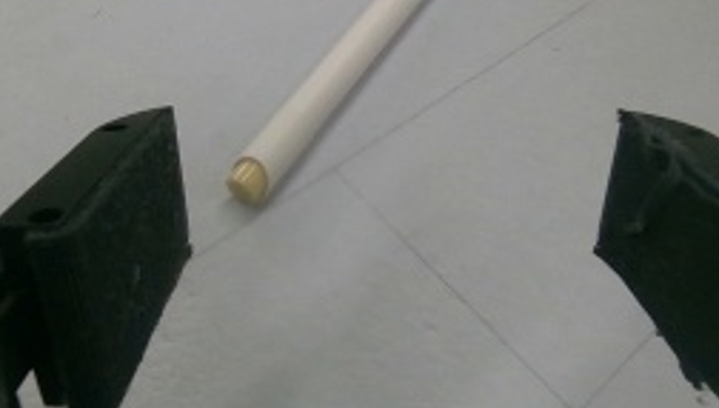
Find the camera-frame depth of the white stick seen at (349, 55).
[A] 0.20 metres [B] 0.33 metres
A
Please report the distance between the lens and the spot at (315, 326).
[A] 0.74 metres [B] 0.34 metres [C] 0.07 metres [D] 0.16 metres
D
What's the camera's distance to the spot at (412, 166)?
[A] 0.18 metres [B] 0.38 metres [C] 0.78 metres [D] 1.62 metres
A
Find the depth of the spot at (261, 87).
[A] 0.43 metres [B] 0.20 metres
B
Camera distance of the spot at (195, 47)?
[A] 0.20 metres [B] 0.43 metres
A
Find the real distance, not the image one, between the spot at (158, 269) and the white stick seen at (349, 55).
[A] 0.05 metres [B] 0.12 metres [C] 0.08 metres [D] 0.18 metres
B
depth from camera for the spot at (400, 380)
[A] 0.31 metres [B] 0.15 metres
B
